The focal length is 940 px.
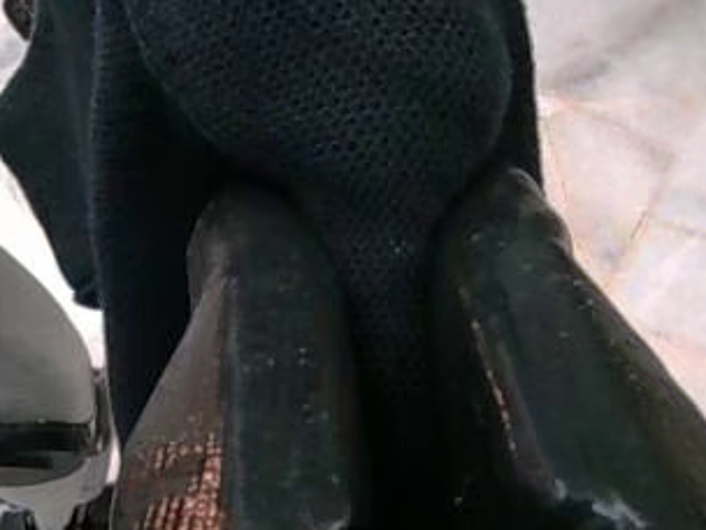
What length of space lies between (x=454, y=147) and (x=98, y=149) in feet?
0.12

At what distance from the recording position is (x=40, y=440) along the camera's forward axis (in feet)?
1.66

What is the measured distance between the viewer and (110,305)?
0.11 metres

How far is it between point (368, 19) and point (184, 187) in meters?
0.03

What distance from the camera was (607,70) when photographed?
1.17 m

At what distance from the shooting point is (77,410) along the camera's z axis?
20.54 inches

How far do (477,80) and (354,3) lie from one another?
0.46 inches

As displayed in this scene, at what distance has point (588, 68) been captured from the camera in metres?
1.17

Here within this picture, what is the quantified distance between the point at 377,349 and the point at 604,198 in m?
1.03

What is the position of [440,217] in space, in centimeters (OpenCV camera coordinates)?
(0.7, -0.4, 7.7)

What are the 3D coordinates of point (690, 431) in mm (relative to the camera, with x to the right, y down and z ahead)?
(23, 11, 66)

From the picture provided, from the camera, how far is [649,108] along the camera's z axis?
3.725 ft

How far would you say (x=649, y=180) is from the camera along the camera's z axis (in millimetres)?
1081

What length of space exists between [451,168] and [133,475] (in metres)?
0.04

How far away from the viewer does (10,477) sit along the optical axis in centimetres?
52.5

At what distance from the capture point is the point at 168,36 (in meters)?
0.08

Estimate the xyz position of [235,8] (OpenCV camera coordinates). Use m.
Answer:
(-0.010, -0.021, 0.075)
